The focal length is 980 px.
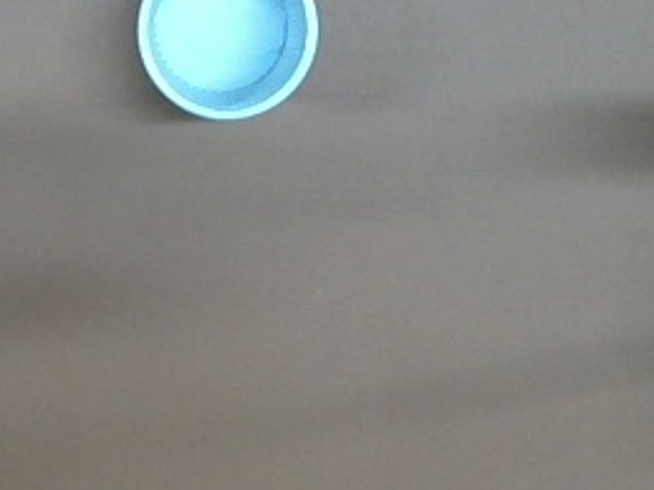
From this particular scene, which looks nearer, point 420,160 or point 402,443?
point 420,160

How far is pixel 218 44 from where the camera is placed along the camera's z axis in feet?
1.871

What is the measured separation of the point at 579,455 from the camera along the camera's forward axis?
27.06 inches

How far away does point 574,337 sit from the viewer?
66.4cm

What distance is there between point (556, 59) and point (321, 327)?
21.7cm

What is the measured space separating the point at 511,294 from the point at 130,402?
0.254m

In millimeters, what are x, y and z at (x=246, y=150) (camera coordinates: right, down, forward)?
(-50, -58, 600)

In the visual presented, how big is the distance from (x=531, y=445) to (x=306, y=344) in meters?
0.166

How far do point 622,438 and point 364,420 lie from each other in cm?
16.9

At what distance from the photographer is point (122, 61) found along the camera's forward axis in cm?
57.5

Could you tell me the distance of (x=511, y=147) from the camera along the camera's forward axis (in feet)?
2.048

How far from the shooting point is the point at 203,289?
0.620m

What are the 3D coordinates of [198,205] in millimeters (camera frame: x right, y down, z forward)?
(-81, -24, 605)

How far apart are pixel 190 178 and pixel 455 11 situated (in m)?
0.187

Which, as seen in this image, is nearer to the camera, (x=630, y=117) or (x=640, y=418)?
(x=630, y=117)

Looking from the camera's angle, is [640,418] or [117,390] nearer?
[117,390]

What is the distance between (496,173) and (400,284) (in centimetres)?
9.0

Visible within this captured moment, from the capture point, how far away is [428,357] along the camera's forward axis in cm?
65.4

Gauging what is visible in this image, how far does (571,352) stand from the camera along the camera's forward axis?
0.667 meters

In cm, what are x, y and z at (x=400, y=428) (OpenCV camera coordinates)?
(4.5, 12.0, 66.4)

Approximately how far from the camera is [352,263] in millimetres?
630
